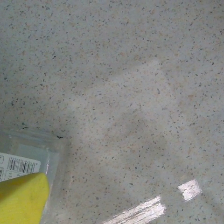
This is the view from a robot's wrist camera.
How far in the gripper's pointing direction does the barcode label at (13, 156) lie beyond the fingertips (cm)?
Approx. 8.6 cm.
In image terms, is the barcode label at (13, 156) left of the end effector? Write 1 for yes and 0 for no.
1
